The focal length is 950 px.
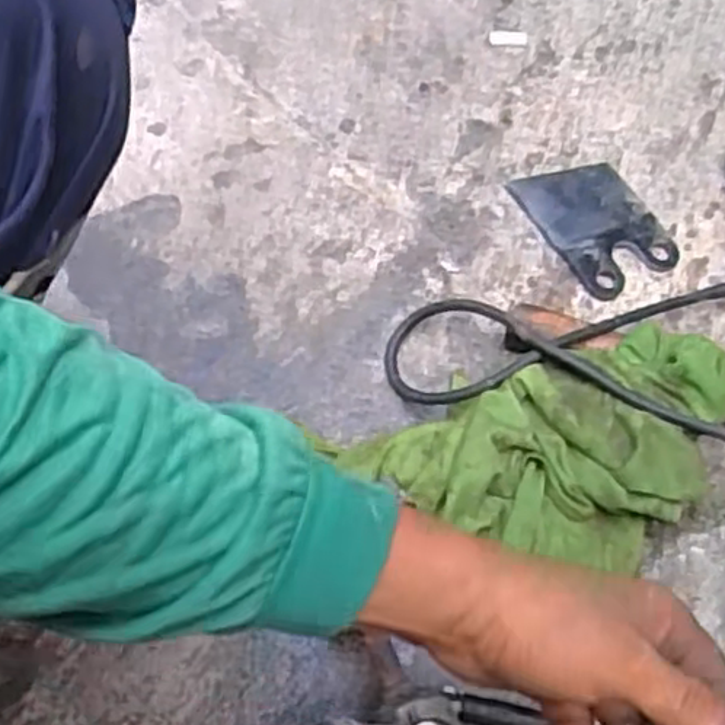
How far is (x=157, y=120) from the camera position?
2.568 feet

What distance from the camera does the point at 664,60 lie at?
0.850 metres

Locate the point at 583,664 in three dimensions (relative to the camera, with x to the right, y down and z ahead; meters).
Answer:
(0.084, 0.115, 0.353)

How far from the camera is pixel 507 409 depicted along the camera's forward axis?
0.604 meters

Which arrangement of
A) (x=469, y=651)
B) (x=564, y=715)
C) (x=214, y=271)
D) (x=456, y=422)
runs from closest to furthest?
(x=469, y=651), (x=564, y=715), (x=456, y=422), (x=214, y=271)

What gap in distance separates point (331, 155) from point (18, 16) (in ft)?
1.558

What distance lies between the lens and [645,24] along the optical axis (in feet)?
2.836

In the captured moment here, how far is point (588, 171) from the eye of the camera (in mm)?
771

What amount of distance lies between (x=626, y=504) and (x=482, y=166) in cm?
31.4

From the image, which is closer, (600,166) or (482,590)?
(482,590)

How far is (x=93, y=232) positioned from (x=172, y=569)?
1.499 ft

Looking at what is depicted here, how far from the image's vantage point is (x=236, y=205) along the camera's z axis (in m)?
0.748

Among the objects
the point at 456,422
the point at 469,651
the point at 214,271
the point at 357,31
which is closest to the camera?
the point at 469,651

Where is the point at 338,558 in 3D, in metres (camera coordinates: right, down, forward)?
(-0.009, 0.074, 0.348)

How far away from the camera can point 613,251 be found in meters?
0.740

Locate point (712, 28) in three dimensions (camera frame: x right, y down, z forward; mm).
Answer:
(307, -290, 868)

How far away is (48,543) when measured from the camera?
0.300 m

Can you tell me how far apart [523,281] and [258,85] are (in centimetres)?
28.0

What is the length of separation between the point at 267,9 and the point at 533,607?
0.655 metres

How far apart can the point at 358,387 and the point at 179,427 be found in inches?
14.18

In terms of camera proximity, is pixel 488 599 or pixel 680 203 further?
pixel 680 203

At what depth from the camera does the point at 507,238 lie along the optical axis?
2.450ft

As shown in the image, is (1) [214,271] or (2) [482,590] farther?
(1) [214,271]
